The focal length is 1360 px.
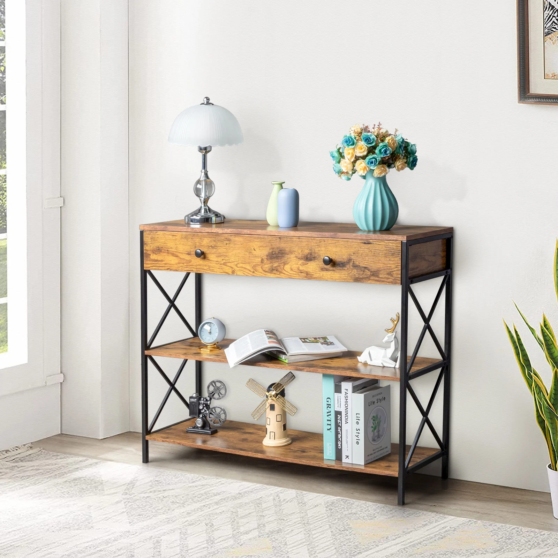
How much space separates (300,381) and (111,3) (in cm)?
182

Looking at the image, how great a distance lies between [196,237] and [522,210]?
4.07 feet

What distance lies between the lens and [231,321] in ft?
19.4

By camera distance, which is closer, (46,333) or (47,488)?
(47,488)

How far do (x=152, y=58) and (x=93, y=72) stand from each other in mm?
280

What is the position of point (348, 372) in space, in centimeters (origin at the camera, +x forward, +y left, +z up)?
(488, -25, -34)

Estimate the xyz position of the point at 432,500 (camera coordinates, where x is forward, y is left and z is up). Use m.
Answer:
(4.88, -0.55, -0.80)

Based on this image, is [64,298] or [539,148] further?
[64,298]

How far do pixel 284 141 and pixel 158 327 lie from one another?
0.93 metres

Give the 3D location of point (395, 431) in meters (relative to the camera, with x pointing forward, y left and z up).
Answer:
(5.46, -0.47, -0.61)

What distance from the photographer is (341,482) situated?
5205 mm

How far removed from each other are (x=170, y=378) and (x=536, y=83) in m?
2.31

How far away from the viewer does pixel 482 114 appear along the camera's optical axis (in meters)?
5.01

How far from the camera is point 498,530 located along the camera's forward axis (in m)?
4.43

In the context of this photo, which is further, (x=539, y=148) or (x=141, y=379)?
(x=141, y=379)

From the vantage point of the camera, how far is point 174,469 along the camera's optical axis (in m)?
5.42

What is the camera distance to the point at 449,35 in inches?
199

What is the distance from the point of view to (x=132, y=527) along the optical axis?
4480 millimetres

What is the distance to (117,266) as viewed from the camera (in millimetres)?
6147

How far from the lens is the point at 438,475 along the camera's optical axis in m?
5.35

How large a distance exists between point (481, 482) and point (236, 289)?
137 centimetres
